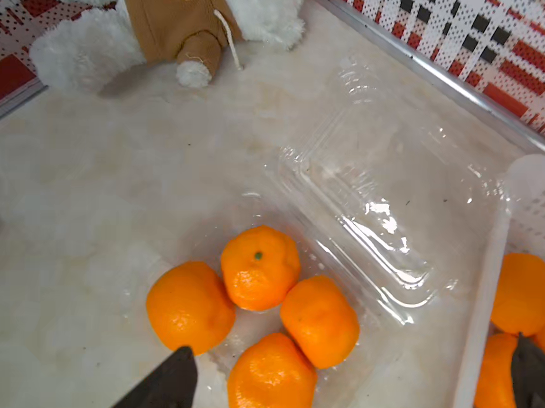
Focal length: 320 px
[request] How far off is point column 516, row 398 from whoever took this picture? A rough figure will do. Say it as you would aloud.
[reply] Eighty-two millimetres
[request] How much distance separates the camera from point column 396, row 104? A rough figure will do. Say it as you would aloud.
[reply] Four hundred twenty millimetres
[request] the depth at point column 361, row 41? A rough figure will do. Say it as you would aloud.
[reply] Four hundred sixty-four millimetres
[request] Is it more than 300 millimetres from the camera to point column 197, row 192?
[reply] Yes
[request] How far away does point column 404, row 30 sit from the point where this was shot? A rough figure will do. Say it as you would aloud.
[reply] Four hundred forty-two millimetres
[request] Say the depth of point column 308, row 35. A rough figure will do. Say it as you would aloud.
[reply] Four hundred seventy-two millimetres
